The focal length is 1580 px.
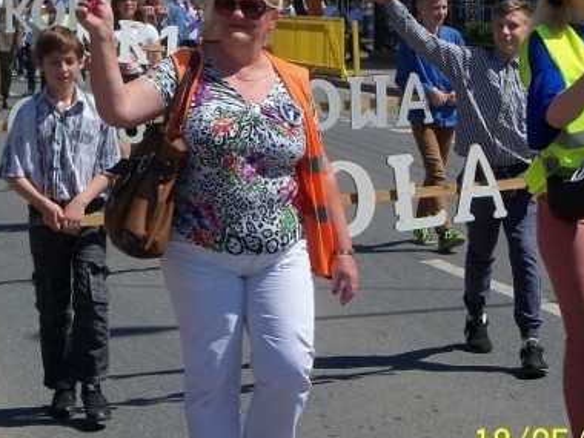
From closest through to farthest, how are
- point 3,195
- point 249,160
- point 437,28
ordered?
point 249,160 < point 437,28 < point 3,195

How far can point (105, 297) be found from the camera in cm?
644

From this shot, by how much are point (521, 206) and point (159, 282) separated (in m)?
3.14

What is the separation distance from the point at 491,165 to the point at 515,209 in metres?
0.33

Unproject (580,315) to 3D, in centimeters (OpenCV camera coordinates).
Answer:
(91, 31, 509)

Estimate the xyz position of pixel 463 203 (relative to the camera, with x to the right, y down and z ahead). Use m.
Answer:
(0.81, -0.07, 7.50)

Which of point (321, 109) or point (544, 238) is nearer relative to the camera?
point (544, 238)

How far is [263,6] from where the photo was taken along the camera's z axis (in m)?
4.81

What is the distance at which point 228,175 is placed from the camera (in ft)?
15.7

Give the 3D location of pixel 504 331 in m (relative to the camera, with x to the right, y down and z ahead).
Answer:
(1.08, 0.57, 8.15)

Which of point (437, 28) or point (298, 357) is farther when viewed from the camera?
point (437, 28)

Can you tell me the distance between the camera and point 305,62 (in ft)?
56.2

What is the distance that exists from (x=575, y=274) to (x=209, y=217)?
1.19m

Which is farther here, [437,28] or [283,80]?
[437,28]

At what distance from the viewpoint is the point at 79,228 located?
21.1 ft

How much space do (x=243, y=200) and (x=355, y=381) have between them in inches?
103

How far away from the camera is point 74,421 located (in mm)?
6606

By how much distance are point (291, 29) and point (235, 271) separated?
13.0m

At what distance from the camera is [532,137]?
506 cm

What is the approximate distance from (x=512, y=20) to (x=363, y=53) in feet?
93.2

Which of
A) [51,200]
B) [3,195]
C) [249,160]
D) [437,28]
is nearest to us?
[249,160]

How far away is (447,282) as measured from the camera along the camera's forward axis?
31.8 ft

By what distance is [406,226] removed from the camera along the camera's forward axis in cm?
805
